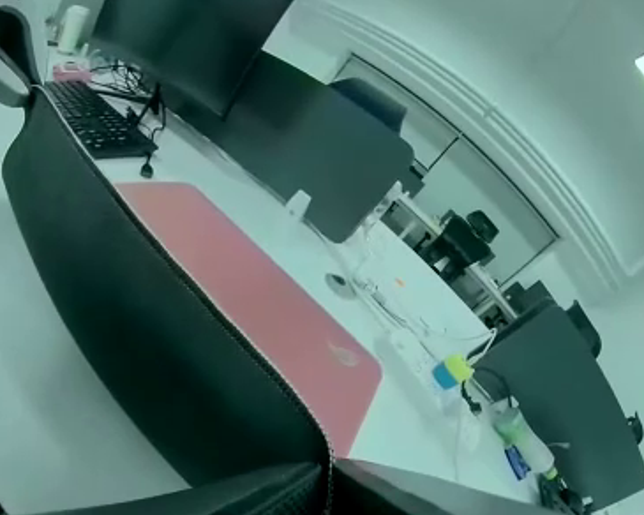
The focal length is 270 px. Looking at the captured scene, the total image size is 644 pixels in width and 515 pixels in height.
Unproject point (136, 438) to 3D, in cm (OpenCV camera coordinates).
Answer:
(-12.8, 11.3, 13.0)

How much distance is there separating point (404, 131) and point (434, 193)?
89.5cm

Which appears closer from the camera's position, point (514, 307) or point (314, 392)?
point (314, 392)

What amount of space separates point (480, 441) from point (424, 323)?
27.6 cm

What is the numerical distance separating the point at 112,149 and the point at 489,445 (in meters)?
0.830

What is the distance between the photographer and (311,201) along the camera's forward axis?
0.571 metres

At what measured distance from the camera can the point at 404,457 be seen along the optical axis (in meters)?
0.242

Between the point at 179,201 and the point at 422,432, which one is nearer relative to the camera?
the point at 422,432

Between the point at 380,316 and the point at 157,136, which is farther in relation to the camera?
the point at 157,136

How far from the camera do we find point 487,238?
236.7 centimetres

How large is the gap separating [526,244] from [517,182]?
0.808 m

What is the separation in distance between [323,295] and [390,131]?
0.321m

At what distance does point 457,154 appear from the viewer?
127.03 inches

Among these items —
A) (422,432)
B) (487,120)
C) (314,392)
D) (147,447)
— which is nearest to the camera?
(147,447)

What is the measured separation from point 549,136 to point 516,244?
1.402 meters

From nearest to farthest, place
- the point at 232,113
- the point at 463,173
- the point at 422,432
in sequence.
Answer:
the point at 422,432, the point at 232,113, the point at 463,173

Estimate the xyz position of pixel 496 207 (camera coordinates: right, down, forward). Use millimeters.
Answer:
(2221, -744, 3146)

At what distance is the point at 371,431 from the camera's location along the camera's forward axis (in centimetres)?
25.1

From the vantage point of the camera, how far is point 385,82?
11.069 ft

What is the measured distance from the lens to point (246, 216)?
18.46 inches

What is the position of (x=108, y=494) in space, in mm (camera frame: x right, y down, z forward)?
(-133, 131, 93)

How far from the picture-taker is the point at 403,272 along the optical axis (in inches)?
29.44

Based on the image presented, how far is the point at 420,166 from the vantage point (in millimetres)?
3382
